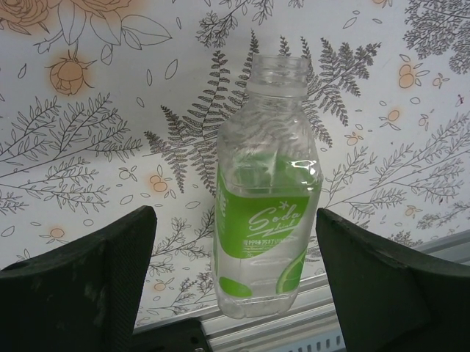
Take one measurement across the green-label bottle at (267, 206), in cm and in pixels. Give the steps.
Actual size ≈ 16.4 cm
Edge pixels: (263, 315), (274, 56)
Size in pixels = √((274 - 263)² + (315 - 56)²) = 259 px
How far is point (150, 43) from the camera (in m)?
0.157
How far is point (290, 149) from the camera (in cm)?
15.2
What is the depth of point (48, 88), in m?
0.157
